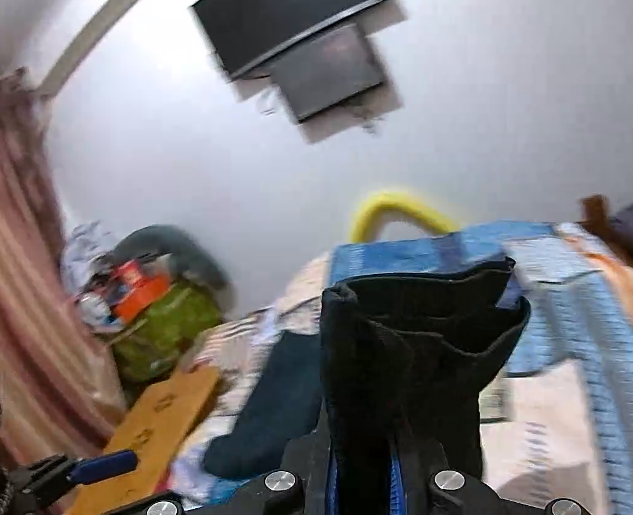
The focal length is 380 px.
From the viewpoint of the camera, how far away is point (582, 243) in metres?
0.53

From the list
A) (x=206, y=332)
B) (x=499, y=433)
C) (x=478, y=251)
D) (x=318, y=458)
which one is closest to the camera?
(x=318, y=458)

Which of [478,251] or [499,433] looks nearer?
[499,433]

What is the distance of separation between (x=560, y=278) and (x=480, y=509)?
0.50m

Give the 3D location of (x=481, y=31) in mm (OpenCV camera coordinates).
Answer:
(595, -908, 1187)

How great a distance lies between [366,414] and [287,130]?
1589 mm

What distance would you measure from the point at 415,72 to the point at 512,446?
139.8 centimetres

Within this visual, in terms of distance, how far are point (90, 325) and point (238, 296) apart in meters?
0.83

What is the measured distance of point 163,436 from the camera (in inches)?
30.67

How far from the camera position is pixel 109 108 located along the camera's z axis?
1.72 m

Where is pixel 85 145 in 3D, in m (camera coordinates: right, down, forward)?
(-1.342, -0.696, 1.846)

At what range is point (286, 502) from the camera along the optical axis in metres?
0.07

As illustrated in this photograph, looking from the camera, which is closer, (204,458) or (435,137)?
(204,458)

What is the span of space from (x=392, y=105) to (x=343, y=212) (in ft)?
1.67

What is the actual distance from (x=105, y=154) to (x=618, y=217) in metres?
2.50

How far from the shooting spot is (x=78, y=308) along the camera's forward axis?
175.5cm

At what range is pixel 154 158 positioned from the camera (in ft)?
5.82

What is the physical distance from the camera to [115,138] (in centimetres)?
178.4

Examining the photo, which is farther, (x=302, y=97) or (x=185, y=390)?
(x=302, y=97)

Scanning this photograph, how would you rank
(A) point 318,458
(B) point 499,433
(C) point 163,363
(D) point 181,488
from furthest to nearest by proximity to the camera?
(C) point 163,363 > (D) point 181,488 > (B) point 499,433 > (A) point 318,458

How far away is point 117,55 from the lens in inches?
62.54

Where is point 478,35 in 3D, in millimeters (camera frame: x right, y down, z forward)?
(586, -892, 1196)

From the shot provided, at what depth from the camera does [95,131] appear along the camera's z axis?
179.7cm
